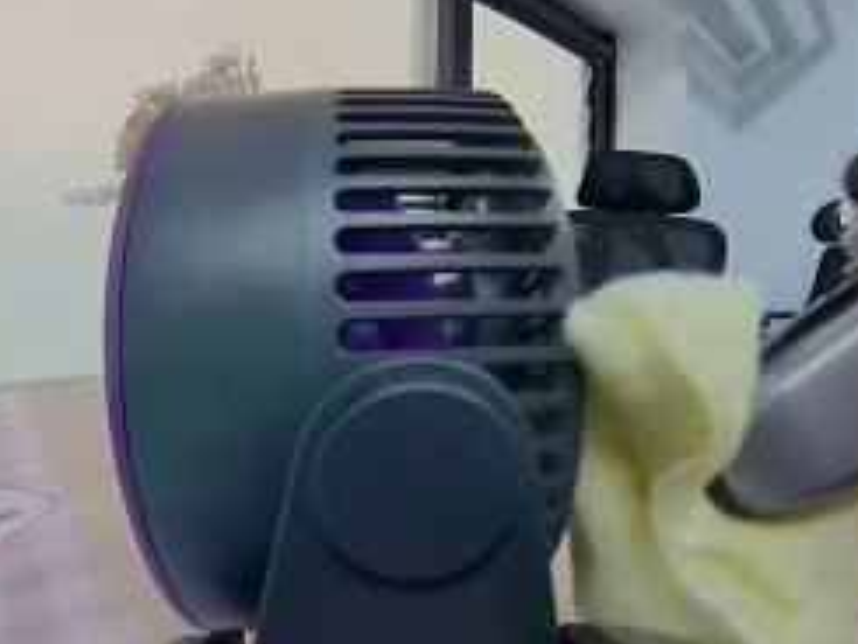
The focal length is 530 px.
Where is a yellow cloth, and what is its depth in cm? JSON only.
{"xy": [667, 348], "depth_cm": 7.3}
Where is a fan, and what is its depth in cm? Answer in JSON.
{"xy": [341, 372], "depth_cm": 5.9}
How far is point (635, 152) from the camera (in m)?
1.36
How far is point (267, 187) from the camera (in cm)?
6.4
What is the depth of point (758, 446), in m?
0.09
